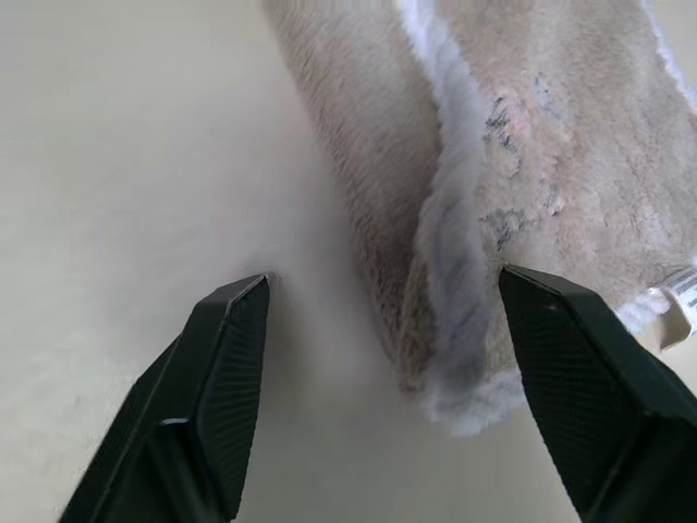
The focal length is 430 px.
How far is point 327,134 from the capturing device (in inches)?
4.31

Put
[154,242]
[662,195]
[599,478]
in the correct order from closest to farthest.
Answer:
[599,478] → [154,242] → [662,195]

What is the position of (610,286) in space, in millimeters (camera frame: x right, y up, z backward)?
(77, -7, -124)

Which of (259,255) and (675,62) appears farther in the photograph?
(675,62)

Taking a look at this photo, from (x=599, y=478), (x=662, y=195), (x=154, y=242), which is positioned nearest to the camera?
(x=599, y=478)

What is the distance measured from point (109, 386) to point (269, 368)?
32mm

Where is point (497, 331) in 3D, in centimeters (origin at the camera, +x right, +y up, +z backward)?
(3.5, -1.6, -9.8)

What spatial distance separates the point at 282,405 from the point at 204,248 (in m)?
0.04

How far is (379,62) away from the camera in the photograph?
11.4 centimetres

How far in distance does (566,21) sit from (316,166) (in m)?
0.11

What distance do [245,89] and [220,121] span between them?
0.01 m

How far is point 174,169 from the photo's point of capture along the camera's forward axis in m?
0.10

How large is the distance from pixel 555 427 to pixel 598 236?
7.1 cm

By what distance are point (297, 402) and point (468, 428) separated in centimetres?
3.7

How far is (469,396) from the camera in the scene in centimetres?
9.4

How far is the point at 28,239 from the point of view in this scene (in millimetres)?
88

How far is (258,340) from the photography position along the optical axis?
0.09 m

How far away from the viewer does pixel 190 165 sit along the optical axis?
0.10 m

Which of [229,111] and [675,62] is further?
[675,62]

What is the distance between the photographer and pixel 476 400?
0.09m

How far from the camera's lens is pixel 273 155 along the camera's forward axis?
107 mm

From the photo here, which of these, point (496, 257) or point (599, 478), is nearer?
point (599, 478)

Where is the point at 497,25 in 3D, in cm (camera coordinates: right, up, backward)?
(4.6, 7.2, -12.9)
